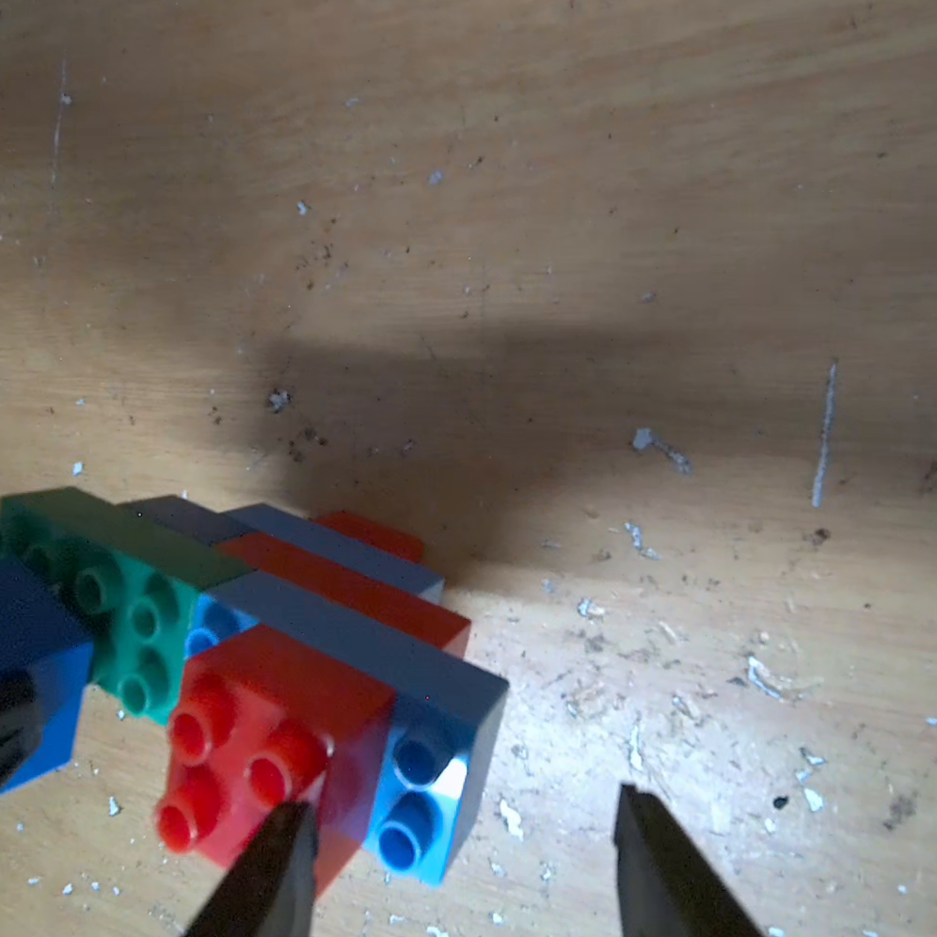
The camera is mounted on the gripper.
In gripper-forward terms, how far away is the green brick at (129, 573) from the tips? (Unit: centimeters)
Around 4.7 cm to go.
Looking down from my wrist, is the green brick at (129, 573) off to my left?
yes
